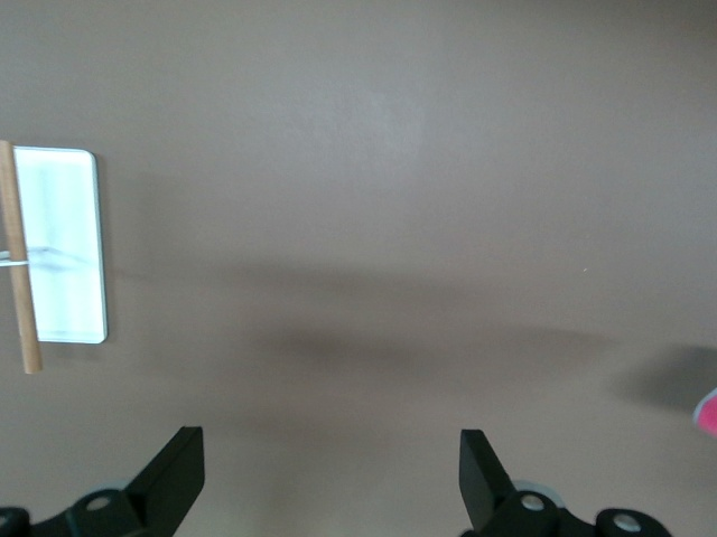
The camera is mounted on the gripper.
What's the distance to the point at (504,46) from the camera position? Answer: The camera is 48.2 cm from the point at (504,46).
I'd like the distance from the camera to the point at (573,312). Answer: It's about 54.5 cm away.
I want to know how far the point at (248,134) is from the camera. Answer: Close to 50.1 cm.
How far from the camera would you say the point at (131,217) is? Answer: Its depth is about 52.0 cm.
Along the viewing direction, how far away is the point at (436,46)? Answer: Maybe 48.2 cm.
